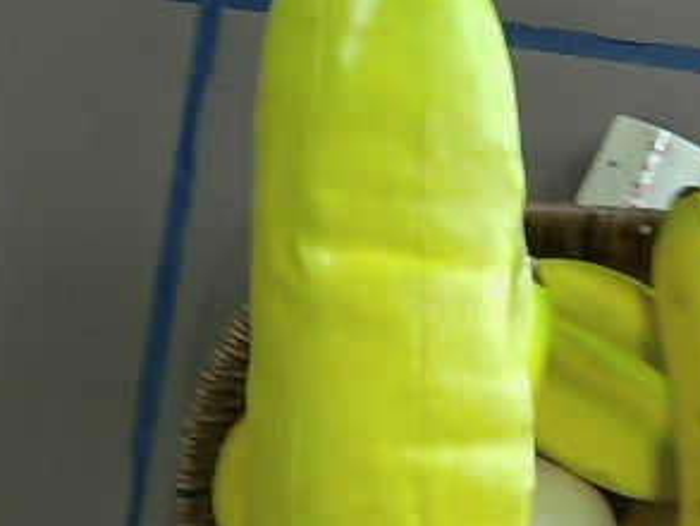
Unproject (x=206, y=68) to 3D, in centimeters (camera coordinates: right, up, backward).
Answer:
(-6.1, 8.3, -46.4)

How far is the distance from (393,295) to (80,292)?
0.367 metres

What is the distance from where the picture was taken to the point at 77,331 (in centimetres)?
47.3

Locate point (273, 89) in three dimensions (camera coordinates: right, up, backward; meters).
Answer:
(-0.009, 0.021, -0.133)

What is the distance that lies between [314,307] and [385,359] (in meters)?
0.010

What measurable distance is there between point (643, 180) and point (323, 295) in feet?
1.137

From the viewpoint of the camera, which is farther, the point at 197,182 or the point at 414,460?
the point at 197,182

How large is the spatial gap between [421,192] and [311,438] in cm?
3.0

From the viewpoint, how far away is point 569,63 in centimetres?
45.3

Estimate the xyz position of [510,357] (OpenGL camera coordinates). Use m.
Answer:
(0.018, -0.011, -0.128)

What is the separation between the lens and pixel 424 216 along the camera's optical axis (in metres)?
0.127

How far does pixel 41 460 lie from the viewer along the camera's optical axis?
476mm

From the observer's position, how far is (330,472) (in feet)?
0.411

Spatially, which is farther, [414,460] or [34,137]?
[34,137]

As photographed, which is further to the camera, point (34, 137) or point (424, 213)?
point (34, 137)

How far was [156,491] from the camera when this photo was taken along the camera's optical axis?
1.551ft

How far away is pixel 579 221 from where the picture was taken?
0.410 meters

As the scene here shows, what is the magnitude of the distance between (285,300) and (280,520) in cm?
2.5

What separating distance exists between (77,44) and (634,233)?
0.243 m

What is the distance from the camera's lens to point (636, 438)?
0.350m

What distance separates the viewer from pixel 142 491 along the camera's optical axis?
473 millimetres
